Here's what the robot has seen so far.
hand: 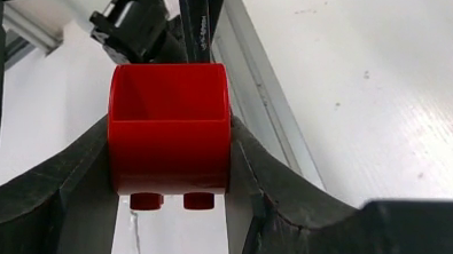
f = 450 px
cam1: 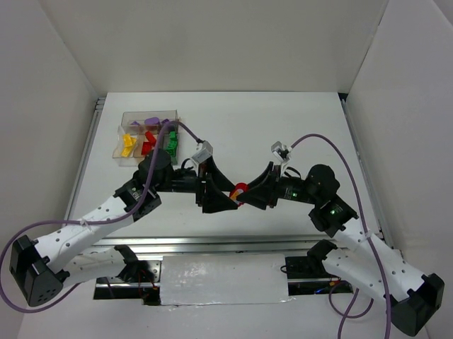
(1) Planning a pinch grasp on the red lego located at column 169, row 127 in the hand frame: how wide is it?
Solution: I'd estimate 1.3 inches.
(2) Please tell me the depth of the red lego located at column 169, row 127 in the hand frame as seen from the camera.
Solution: 4.6 inches or so.
